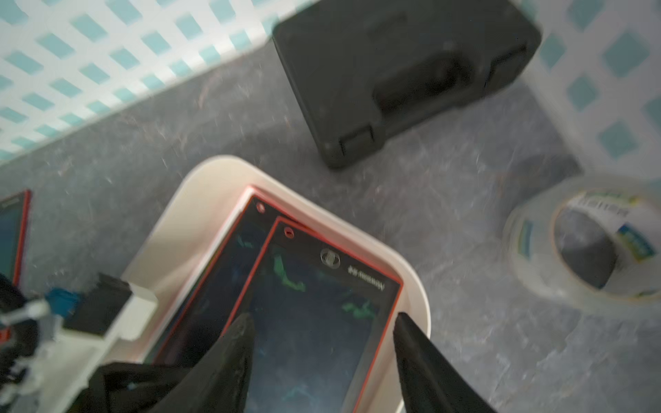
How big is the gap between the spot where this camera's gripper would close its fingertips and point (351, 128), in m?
0.188

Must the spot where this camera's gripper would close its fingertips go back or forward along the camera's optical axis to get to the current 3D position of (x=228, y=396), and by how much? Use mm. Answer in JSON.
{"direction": "back", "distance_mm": 18}

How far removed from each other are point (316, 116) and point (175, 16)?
29.4 cm

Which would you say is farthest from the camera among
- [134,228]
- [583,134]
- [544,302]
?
[134,228]

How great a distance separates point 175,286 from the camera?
289 millimetres

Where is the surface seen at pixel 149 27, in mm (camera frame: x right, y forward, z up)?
(-267, 350, 245)

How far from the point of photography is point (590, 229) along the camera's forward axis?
0.223 meters

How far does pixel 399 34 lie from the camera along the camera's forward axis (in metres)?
0.255

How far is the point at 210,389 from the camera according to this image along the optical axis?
2.49 inches

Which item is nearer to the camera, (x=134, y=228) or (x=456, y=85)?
(x=456, y=85)

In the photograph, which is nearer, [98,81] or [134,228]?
[134,228]

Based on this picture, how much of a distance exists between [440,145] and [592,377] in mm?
236

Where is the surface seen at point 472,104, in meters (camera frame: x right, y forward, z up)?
(0.182, 0.285, 0.111)

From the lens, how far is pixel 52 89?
1.279ft

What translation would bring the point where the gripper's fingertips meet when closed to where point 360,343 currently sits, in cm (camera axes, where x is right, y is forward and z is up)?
(3.4, 13.2, -8.1)

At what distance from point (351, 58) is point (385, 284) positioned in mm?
233

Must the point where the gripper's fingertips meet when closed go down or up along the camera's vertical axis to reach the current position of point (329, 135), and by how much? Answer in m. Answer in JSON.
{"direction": "up", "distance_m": 0.114}

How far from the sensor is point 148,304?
0.663ft

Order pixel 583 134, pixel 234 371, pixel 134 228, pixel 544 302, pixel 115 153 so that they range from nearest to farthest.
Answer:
1. pixel 234 371
2. pixel 544 302
3. pixel 583 134
4. pixel 134 228
5. pixel 115 153

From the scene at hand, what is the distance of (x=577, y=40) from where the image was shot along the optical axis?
24.7cm

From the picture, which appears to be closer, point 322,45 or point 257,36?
point 322,45

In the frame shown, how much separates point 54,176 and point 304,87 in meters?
0.486

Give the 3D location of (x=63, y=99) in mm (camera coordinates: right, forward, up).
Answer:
(-462, 406, 166)

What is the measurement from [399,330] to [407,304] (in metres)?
0.159

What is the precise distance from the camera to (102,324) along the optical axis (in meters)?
0.179

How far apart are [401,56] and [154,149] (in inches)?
15.32

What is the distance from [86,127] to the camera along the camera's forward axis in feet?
1.408
